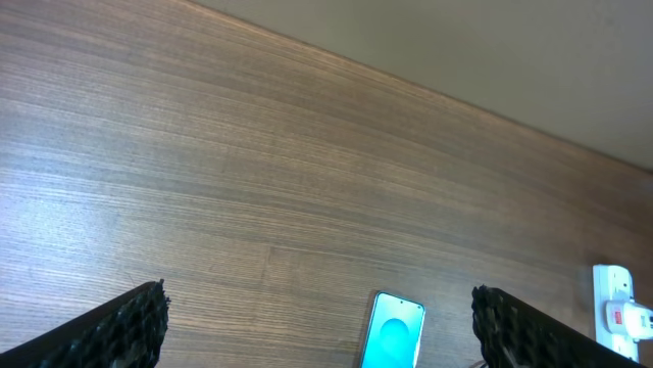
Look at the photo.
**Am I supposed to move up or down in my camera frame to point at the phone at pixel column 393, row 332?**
down

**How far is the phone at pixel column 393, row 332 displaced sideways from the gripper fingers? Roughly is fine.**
0.08 m to the right

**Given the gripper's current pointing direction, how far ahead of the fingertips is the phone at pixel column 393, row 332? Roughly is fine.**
0.21 m

